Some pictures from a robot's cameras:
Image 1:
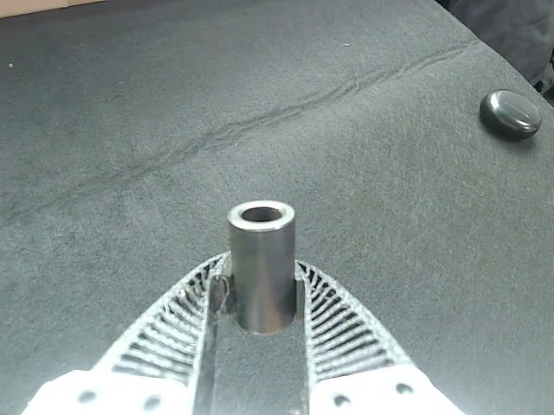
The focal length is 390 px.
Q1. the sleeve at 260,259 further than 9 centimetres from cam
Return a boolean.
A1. true

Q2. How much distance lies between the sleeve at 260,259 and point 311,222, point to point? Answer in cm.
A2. 18.0

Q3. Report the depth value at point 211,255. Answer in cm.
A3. 26.6

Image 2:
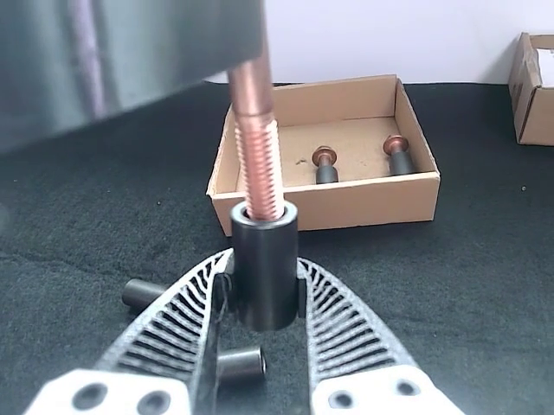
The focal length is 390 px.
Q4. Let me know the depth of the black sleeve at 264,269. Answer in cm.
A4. 11.4

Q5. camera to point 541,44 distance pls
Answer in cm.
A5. 37.0

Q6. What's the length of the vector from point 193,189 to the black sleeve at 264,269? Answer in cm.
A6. 26.3

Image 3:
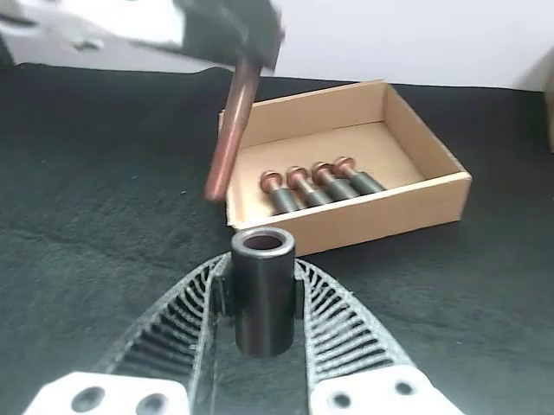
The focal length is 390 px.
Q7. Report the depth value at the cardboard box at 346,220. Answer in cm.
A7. 26.0

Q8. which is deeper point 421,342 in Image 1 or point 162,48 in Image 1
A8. point 162,48 in Image 1

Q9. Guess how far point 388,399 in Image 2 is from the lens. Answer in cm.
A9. 7.4

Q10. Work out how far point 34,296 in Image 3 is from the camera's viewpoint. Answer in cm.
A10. 29.1

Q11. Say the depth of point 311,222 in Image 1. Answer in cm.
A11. 29.3

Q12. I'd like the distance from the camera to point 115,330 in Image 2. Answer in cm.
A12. 26.1

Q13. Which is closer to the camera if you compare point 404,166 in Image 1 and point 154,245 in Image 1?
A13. point 154,245 in Image 1

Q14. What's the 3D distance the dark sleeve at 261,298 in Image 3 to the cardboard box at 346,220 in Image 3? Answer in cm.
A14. 15.0

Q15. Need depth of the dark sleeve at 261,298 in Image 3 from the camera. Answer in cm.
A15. 12.1

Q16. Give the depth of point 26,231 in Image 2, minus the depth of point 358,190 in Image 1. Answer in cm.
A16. 4.8

